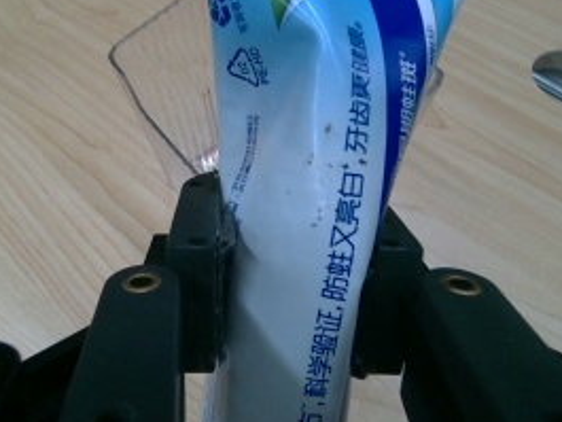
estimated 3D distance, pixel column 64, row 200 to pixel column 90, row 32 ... 148 mm
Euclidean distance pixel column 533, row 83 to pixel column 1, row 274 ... 359 mm
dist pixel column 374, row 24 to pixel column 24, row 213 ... 271 mm
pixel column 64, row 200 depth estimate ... 277 mm
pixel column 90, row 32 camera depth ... 341 mm
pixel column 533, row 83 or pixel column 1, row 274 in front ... pixel column 1, row 274
